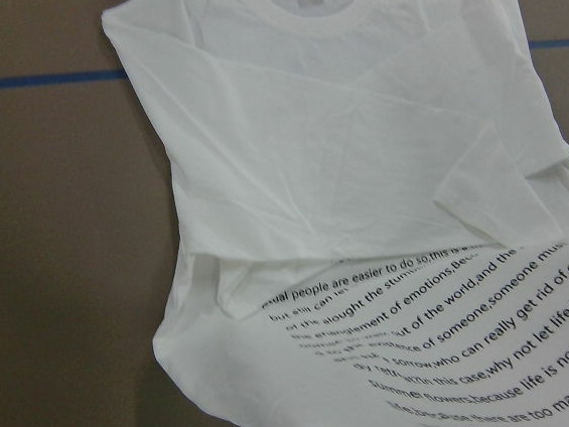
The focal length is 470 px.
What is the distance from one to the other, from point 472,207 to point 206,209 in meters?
0.26

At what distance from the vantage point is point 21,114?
16.45 inches

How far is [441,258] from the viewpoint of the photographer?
1.419 ft

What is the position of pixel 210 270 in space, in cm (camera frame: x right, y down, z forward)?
(-6.2, 4.8, 39.7)

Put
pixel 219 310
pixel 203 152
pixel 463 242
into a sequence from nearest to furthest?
pixel 219 310 → pixel 203 152 → pixel 463 242

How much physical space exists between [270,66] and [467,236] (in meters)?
0.25

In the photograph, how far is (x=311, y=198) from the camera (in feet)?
1.40

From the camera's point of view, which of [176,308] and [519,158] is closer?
[176,308]

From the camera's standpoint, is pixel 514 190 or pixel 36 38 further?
pixel 514 190

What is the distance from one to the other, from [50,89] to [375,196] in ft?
1.03

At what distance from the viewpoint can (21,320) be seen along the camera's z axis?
394mm

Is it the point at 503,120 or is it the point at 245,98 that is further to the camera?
the point at 503,120

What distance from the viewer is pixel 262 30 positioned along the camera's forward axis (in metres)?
0.45

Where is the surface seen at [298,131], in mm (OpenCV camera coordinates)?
(13, -77, 440)

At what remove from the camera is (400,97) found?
472 mm

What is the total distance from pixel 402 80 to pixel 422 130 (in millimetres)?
57

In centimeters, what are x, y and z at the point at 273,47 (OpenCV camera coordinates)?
(-1.1, -15.9, 45.0)

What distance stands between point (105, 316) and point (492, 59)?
473 mm

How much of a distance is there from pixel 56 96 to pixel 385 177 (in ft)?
1.02

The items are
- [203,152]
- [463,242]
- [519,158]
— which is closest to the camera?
[203,152]

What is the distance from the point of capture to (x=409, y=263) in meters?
0.43

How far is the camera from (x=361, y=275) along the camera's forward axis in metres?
0.41

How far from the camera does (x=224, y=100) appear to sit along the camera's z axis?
0.43 meters
